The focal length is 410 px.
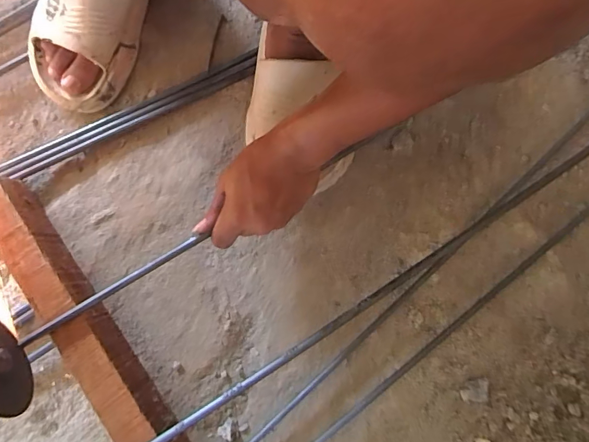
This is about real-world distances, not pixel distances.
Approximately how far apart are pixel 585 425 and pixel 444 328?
166 millimetres

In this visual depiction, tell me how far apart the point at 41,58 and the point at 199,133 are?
7.91 inches

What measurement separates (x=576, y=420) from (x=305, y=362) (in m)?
0.28

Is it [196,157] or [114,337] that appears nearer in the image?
[114,337]

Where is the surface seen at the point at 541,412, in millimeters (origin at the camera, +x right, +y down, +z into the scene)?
(254, 196, 456)

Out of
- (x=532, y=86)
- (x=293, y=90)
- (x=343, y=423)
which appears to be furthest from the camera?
(x=532, y=86)

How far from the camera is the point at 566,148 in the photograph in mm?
485

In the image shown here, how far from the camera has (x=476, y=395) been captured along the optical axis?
448mm

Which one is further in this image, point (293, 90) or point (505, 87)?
point (505, 87)

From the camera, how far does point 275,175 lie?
372mm

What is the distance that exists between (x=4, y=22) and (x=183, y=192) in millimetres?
333

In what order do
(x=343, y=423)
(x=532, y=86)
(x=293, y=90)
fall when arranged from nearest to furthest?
(x=293, y=90) < (x=343, y=423) < (x=532, y=86)

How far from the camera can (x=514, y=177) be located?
0.48 meters

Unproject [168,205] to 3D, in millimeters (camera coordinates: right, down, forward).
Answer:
(-144, -18, 462)

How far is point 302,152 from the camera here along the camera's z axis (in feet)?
1.18

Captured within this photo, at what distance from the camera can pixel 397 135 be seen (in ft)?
1.59

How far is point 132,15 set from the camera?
1.511 feet

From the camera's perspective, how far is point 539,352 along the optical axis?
18.35 inches

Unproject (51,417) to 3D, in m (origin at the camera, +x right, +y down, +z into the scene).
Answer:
(-0.254, 0.202, 0.430)

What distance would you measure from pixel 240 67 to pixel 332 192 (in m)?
0.19

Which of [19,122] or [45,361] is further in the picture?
[19,122]

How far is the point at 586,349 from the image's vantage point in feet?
1.52

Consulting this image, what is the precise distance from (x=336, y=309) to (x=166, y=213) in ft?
0.71
